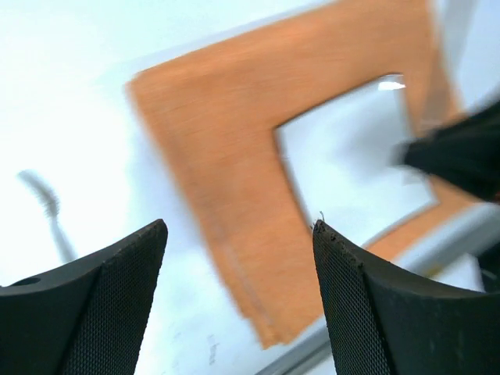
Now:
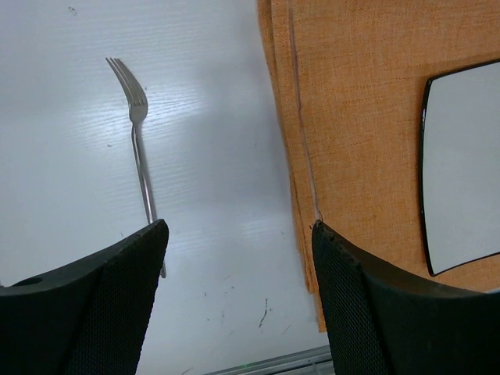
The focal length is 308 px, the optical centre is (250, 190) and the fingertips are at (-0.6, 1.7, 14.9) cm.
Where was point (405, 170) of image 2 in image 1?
[285, 196]
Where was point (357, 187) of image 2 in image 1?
[254, 219]
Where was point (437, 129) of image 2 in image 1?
[298, 160]
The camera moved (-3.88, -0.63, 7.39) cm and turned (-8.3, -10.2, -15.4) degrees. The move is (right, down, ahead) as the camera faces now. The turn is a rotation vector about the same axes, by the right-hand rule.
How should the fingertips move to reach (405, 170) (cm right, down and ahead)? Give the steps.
Same point in image 1: (285, 196)
Lens distortion: small
Without the rotation = (285, 196) rotated by (8.3, 10.2, 15.4) degrees = (345, 168)
Disparity in x = 345 - 405 = -60 px
Pixels from centre = 345 - 250 = 95 px
Depth = (focal length * move right - pixels from centre * move ahead) / disparity = (308 * (-3.88) - 95 * 7.39) / (-60) = (-1195.04 - 702.05) / (-60) = -1897.09 / (-60) = 31.6 cm
Right of the camera: about 16.1 cm
Down from the camera: about -2.0 cm
From the fingertips = (right, down, depth) - fingertips = (16.1, -2.0, 31.6) - (-0.6, 1.7, 14.9) = (16.7, -3.7, 16.7) cm
Is that point where the fingertips would close? no
